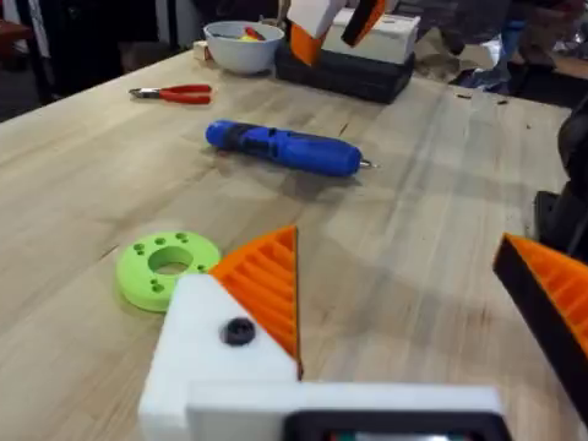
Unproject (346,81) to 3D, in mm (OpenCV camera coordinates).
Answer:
(93, -247, 796)

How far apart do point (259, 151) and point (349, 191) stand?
127mm

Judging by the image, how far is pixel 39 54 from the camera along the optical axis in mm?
2412

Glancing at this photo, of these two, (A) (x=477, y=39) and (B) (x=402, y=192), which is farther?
(A) (x=477, y=39)

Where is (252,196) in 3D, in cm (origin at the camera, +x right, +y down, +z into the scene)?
(-4.8, -2.8, 51.8)

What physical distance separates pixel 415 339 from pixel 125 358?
0.226 meters

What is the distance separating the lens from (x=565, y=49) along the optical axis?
1645 mm

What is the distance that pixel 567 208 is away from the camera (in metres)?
0.445

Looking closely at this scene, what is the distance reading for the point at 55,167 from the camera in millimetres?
537

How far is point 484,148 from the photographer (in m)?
0.680

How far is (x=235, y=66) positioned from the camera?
82.9 cm

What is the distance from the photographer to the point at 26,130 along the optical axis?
0.609m

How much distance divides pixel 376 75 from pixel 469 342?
1.763 feet

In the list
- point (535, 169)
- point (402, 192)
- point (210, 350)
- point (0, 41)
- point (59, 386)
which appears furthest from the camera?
point (0, 41)

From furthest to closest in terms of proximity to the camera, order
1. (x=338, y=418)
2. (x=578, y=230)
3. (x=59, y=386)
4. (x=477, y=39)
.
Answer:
(x=477, y=39) → (x=578, y=230) → (x=59, y=386) → (x=338, y=418)

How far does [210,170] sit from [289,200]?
0.375ft

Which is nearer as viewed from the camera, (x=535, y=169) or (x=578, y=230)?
(x=578, y=230)

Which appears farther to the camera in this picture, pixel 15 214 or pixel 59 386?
pixel 15 214

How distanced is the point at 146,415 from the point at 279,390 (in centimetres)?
3.5

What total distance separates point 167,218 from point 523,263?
0.371 metres

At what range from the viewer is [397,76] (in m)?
0.774

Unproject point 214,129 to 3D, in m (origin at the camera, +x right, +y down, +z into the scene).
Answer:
(-0.103, -0.119, 0.583)

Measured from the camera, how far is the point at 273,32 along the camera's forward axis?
2.865 ft
